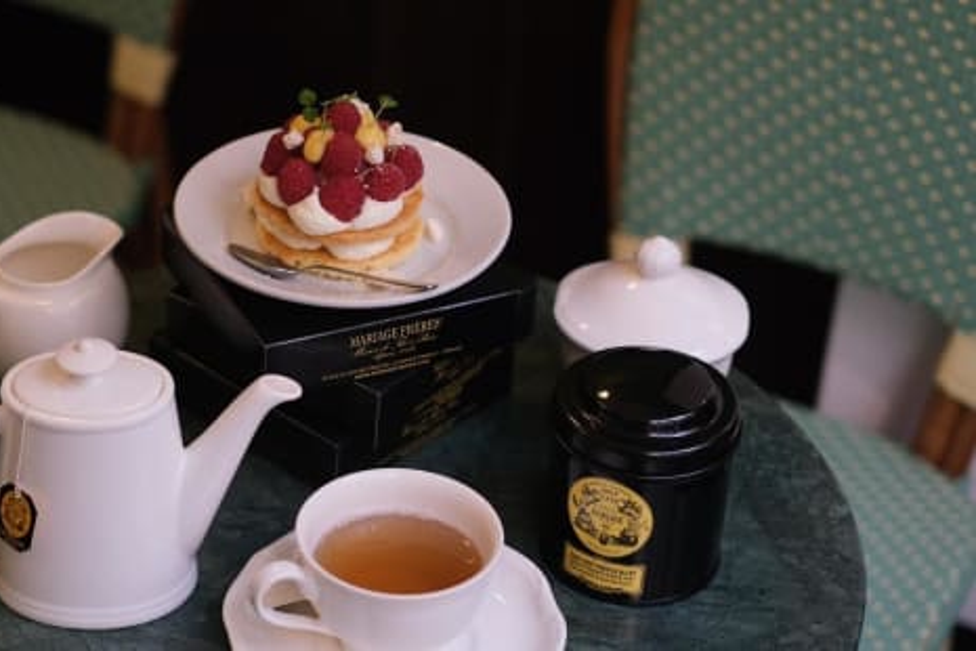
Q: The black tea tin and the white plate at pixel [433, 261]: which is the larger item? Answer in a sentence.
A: It'd be the white plate.
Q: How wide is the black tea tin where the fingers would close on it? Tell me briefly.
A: The black tea tin: about 0.078 meters.
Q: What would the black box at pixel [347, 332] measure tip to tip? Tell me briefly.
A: Approximately 0.172 meters.
